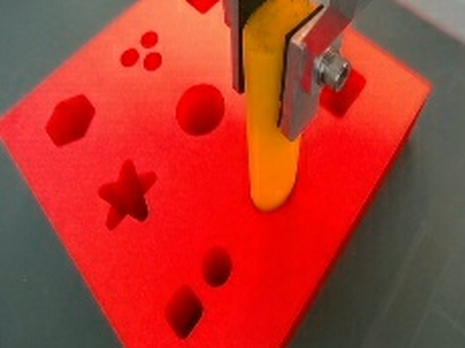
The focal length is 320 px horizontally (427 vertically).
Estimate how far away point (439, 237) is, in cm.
23.1
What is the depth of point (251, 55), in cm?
11.8
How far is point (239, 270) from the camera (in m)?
0.178
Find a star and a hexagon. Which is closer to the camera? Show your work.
Star: at (128, 197), depth: about 21.8 cm
Hexagon: at (71, 120), depth: about 24.4 cm
Comparison: 21.8 < 24.4
Answer: star
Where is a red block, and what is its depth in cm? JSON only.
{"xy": [342, 233], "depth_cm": 18.5}
